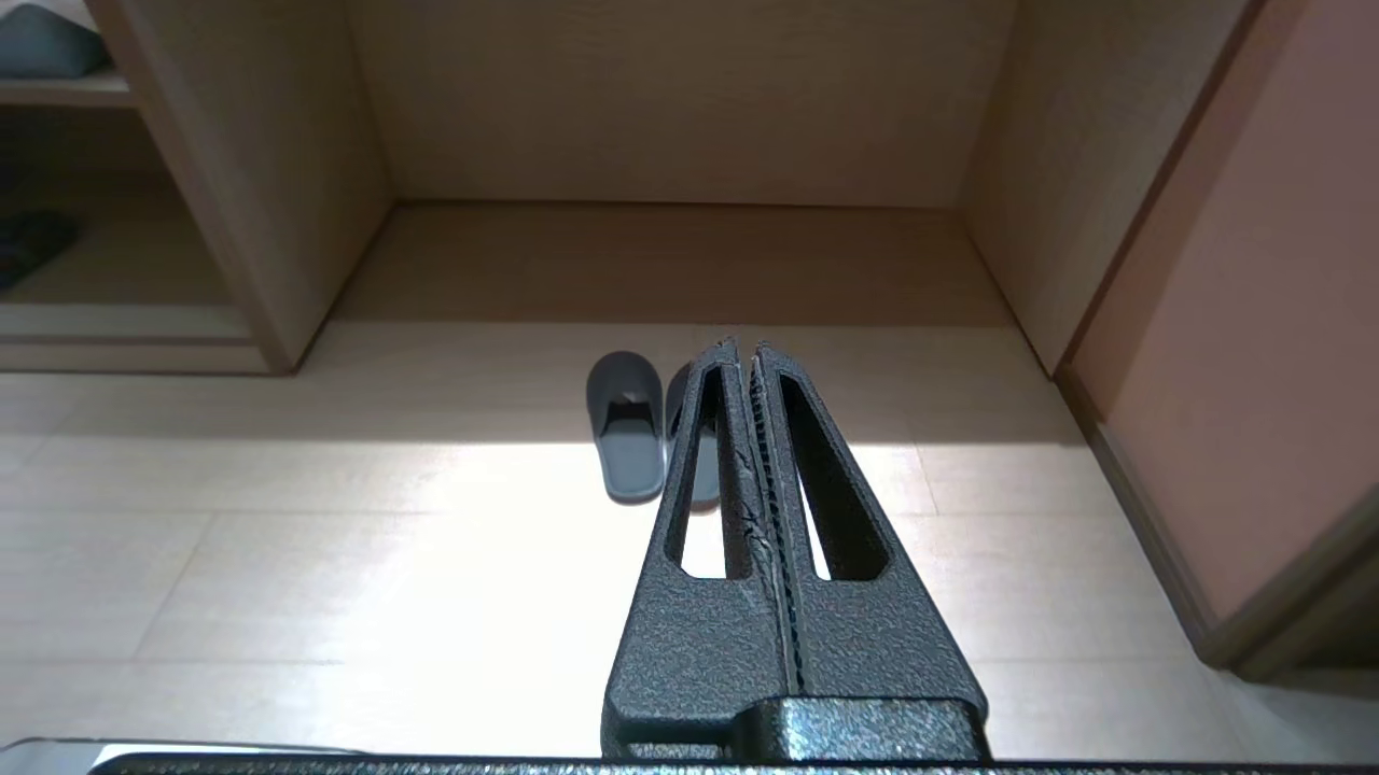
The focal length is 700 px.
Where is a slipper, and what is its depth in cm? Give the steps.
Location: (620, 391)
Edges: (593, 429), (662, 425)
Span in pixels = √((662 − 593)² + (429 − 425)²) = 69 px
Physical span ≈ 9.7 cm
Depth = focal length × physical span ÷ span in pixels = 700 × 9.7 ÷ 69 = 98.4 cm
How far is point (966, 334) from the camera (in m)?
1.18
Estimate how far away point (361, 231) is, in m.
1.28
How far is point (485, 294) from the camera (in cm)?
122.1
